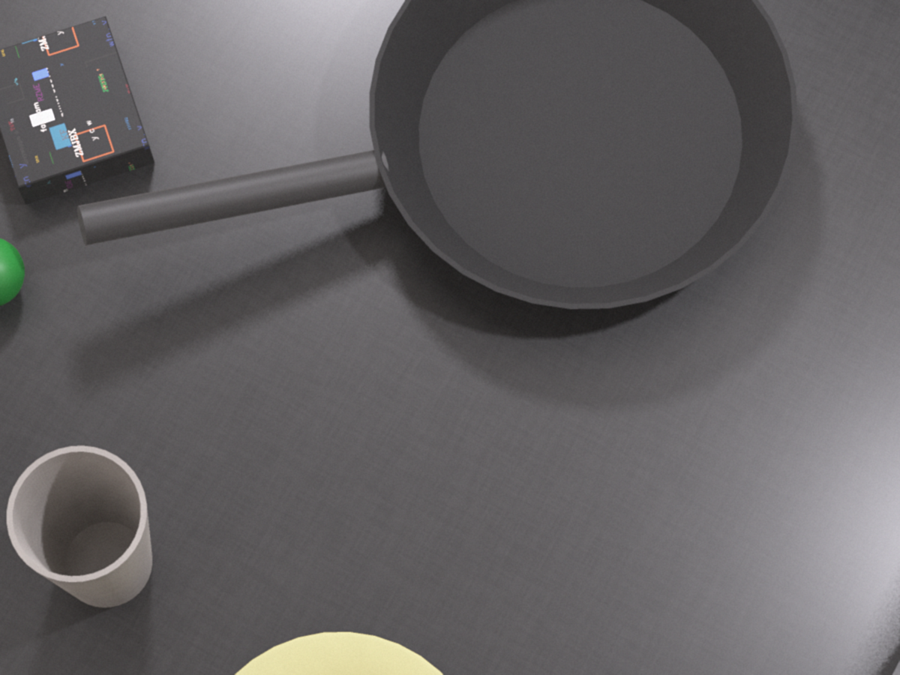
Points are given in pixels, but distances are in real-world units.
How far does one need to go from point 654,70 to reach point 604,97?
34 millimetres

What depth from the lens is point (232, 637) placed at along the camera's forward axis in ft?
4.488

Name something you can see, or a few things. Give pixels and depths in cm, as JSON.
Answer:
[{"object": "pan", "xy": [548, 145], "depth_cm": 145.2}, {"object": "cup", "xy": [83, 524], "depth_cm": 137.8}]

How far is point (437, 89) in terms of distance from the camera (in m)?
1.464

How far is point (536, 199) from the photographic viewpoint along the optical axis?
56.77 inches

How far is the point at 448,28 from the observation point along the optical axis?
4.806 ft

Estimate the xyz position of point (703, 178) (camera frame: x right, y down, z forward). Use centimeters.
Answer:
(14.5, -9.1, 144.5)

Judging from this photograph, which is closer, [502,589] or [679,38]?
[502,589]

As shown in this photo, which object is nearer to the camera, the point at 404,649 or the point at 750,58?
the point at 404,649

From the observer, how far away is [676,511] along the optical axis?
1387mm

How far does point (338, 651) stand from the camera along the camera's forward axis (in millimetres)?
1349

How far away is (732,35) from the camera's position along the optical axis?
1.453m

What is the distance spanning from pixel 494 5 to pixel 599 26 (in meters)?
0.062

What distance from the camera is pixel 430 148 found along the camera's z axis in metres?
1.452

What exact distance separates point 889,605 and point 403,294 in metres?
0.320

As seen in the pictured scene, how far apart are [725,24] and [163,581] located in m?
0.450

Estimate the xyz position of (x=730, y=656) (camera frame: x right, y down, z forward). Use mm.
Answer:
(151, 172, 1362)
